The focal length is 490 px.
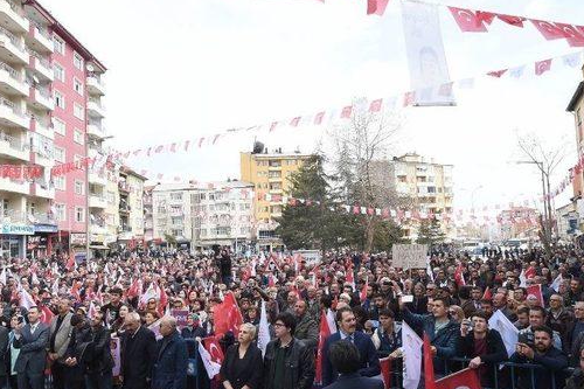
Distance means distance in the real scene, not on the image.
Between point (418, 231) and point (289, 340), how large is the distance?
5588 cm

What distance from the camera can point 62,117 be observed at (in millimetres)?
44336

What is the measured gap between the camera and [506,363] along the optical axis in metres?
5.18

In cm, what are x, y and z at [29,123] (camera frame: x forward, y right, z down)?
(3840, -2062, -559)

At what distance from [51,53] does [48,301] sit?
1488 inches

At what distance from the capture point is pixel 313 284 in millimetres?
13019

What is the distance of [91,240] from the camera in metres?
48.3

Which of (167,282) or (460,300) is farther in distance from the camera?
(167,282)

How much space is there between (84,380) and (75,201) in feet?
138

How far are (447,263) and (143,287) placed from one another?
13142 mm

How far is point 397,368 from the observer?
5.88 m

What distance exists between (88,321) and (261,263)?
15627 mm

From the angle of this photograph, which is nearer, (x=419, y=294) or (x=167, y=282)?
(x=419, y=294)

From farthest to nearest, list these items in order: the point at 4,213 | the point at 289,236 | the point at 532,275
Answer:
the point at 289,236
the point at 4,213
the point at 532,275

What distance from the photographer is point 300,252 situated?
30.0 meters

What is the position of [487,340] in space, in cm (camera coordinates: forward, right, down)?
(549, 217, 163)

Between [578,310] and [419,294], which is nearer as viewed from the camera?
[578,310]

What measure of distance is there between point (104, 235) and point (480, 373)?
1974 inches

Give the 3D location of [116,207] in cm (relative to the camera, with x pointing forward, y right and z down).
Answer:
(6032, -2175, 161)

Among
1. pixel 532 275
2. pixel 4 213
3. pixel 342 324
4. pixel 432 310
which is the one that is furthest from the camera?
pixel 4 213

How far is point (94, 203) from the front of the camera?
5026 centimetres

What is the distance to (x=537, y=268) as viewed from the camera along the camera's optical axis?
16.1 meters

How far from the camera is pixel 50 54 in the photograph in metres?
43.4
